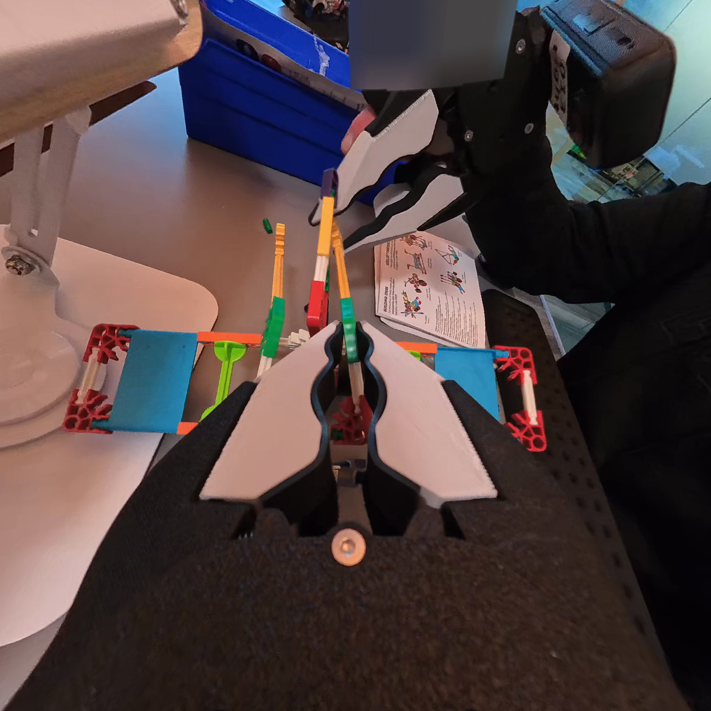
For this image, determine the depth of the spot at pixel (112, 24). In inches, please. Somewhere near 3.4 in.
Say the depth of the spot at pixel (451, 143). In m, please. About 0.201 m from the camera.
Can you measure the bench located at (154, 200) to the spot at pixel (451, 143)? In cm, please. They're about 27.5 cm apart.
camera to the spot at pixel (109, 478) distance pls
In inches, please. Approximately 6.6 in.
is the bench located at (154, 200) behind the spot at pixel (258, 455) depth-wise Yes
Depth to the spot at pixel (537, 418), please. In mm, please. About 157 mm.
